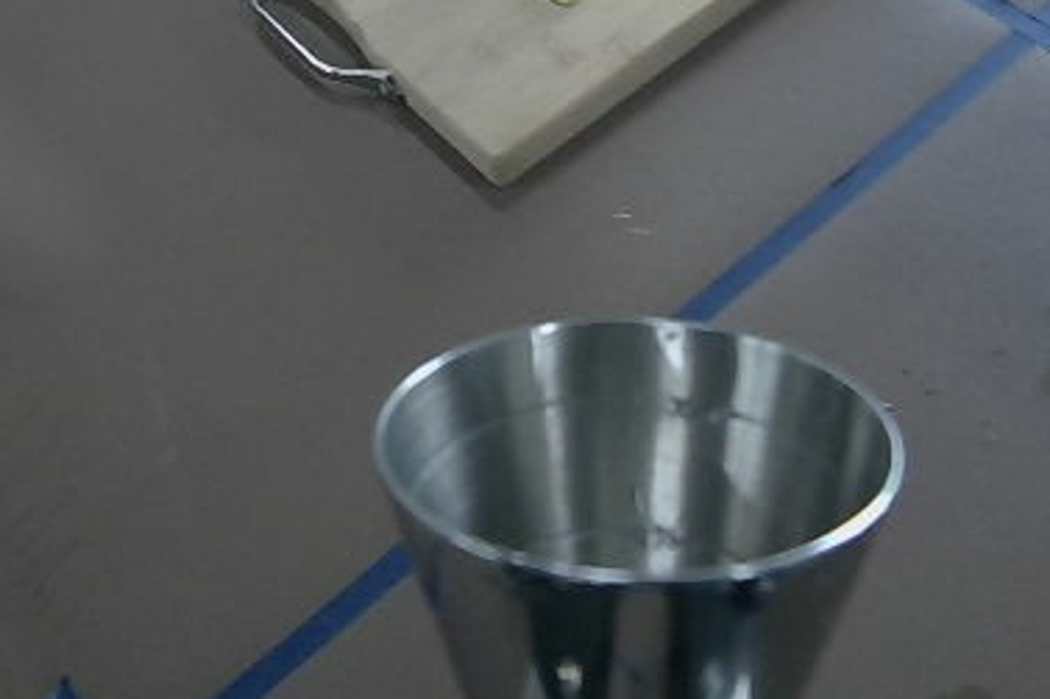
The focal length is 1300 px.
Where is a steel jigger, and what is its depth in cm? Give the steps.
Pixel: (630, 597)
Opposite edges: (419, 580), (850, 580)
Apparent span = 850 - 419 = 431 px
True span ≈ 5.7 cm
Depth = focal length · true span / apparent span = 1300 · 5.7 / 431 = 17.2 cm
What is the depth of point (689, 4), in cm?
48.9
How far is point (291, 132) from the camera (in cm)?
50.2
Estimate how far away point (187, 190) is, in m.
0.491
